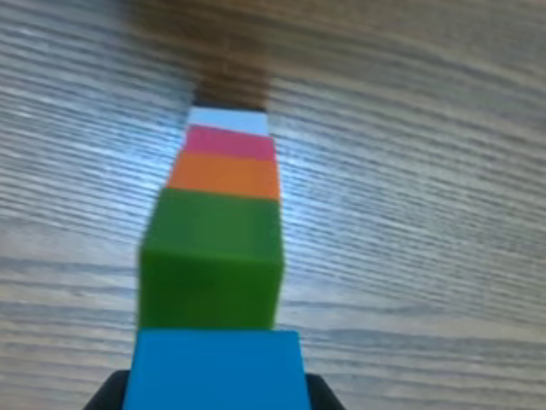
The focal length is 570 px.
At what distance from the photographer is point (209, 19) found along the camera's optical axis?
0.179m

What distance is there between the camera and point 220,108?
0.191m

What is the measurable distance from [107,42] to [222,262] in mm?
111

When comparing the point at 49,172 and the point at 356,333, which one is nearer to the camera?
the point at 49,172

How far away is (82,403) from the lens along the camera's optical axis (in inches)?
9.53

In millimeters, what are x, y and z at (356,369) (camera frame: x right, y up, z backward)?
(35, -69, -240)

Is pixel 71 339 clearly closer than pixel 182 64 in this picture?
No

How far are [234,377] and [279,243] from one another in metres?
0.032

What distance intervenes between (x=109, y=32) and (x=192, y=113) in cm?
3.7

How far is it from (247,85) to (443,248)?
0.094m

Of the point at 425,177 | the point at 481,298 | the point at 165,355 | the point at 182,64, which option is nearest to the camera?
the point at 165,355

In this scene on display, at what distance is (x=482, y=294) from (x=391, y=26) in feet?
0.358

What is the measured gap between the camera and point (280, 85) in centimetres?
18.9

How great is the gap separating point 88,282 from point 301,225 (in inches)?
3.39

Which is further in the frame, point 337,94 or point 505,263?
point 505,263

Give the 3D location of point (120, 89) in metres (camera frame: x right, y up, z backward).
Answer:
(-0.051, 0.039, -0.186)

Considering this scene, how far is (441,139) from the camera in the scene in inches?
7.85

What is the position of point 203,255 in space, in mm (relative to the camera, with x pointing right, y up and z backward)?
(-13, -9, -99)

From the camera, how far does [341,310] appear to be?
227 millimetres

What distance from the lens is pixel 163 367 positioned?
0.261ft

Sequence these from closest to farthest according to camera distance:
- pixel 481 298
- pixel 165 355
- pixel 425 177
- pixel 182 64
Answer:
1. pixel 165 355
2. pixel 182 64
3. pixel 425 177
4. pixel 481 298

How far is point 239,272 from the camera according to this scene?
100 mm

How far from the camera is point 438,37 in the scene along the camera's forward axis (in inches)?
7.30
